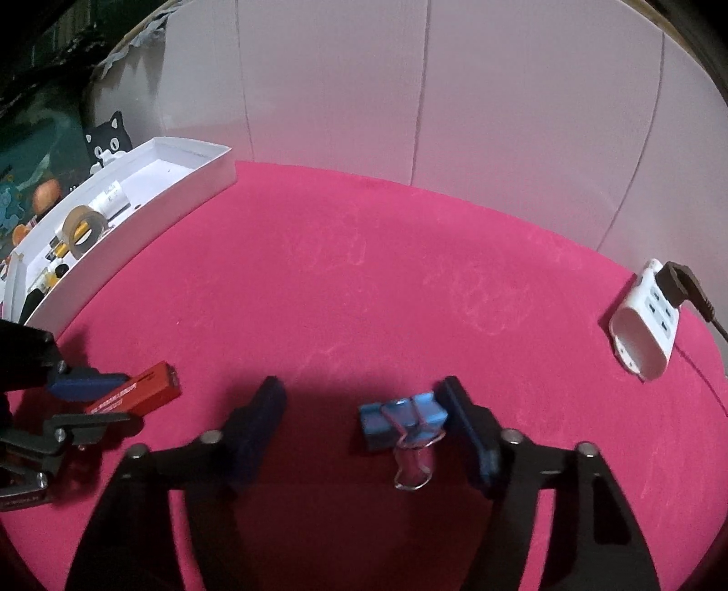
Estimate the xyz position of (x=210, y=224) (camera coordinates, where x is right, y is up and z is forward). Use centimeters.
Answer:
(-12.8, 7.0, 20.5)

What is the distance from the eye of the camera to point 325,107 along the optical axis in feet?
0.683

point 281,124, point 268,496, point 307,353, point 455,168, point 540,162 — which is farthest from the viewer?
point 281,124

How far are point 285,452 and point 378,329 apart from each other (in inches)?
2.97

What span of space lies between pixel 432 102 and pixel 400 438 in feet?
0.751

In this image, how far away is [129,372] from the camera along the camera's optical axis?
0.121 metres

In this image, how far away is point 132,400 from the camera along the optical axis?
9.8cm

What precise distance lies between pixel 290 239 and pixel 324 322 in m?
0.076

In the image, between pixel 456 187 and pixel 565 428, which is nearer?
pixel 565 428

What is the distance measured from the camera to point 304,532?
0.268ft

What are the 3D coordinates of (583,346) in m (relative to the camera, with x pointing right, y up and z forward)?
(0.138, -0.025, 0.131)

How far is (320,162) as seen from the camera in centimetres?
25.6

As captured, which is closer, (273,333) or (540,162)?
(273,333)

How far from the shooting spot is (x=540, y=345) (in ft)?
0.440

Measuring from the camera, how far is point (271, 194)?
0.754 feet

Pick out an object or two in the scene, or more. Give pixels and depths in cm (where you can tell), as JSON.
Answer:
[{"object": "tray", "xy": [181, 200], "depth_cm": 20.0}, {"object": "white power strip", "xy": [645, 336]}, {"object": "blue binder clip", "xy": [403, 420], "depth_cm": 10.0}]

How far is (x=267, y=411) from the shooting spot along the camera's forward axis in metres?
0.091
